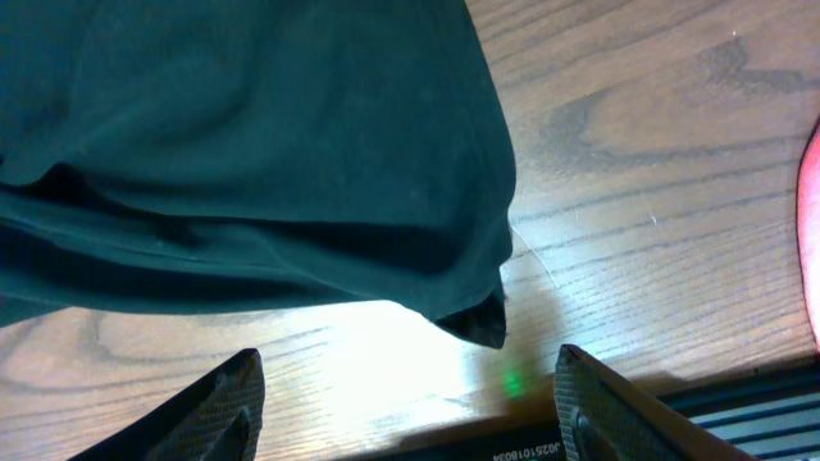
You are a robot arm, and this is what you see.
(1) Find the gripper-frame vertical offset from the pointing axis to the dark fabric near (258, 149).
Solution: Up by 22 mm
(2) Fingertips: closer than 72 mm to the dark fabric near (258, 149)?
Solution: No
